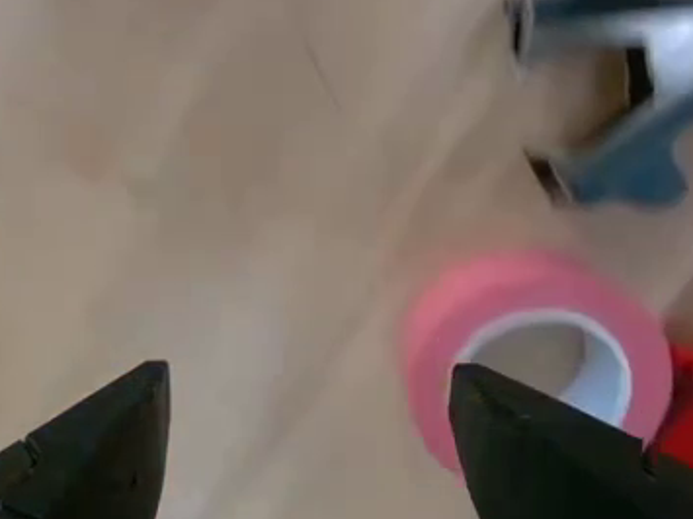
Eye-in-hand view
Tool frame: the grey stapler remover near column 633, row 82's up/down offset from the tool axis? A rough figure will do. Answer: Up: 52 millimeters
How deep is the pink-red tape roll near column 545, row 346 relative to the fingertips, in the gripper's pointing direction? A rough figure will do. Answer: 60 millimeters
State the lateral offset of the grey stapler remover near column 633, row 82 with respect to the gripper tips. A rough figure will do. Answer: Right: 77 millimeters
What forward distance along the approach axis separates the fingertips from the grey stapler remover near column 633, row 82? A rough figure will do. Answer: 56 millimeters
Lateral shift needed to align the end effector with the pink-red tape roll near column 545, row 346? A rough figure will do. Answer: Right: 68 millimeters
